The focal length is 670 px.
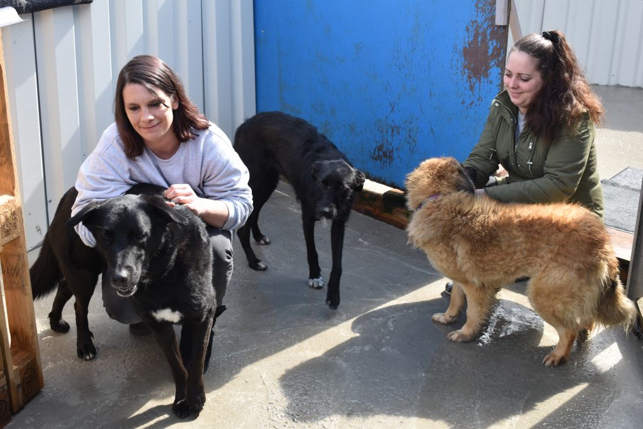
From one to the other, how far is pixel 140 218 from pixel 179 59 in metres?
3.02

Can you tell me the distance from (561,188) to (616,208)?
1.79m

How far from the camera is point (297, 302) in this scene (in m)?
3.90

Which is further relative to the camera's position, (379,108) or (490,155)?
(379,108)

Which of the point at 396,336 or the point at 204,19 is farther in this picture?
the point at 204,19

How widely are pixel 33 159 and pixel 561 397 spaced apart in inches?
130

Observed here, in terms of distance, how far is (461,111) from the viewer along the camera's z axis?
4.71 m

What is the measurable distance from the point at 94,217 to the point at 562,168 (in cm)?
232

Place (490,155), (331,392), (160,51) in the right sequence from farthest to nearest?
(160,51) → (490,155) → (331,392)

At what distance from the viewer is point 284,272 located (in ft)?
14.1

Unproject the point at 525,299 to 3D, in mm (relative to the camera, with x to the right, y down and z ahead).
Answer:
(1212, 503, 3953)

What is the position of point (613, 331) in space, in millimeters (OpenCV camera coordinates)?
(1582, 635, 3607)

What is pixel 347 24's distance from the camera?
5172 mm

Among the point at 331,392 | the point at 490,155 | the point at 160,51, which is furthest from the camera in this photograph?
the point at 160,51

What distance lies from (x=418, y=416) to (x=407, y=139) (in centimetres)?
266

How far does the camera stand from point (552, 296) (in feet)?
10.3

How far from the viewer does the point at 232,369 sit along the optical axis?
3199mm

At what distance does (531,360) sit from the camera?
3328mm

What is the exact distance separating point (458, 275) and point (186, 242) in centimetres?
145

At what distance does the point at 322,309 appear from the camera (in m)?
3.81

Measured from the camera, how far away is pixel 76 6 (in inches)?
166

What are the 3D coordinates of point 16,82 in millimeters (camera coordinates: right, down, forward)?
(-1800, -779, 3936)

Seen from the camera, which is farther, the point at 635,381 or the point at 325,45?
the point at 325,45
